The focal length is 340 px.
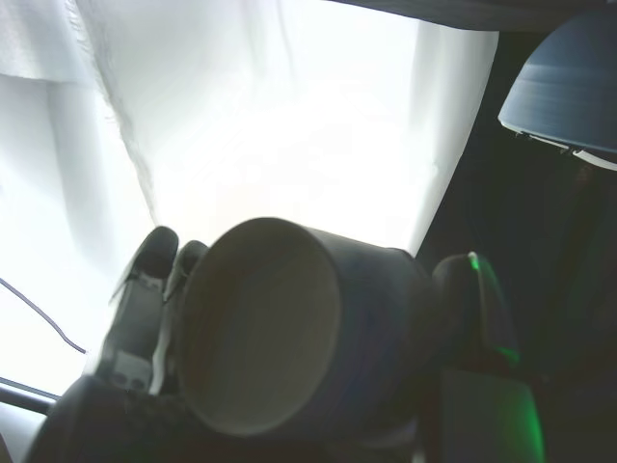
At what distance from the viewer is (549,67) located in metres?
0.15

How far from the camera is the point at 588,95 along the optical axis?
13.5 centimetres

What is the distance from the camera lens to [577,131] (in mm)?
133

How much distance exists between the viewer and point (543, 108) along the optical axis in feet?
0.48

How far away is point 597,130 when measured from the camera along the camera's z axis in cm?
12.9
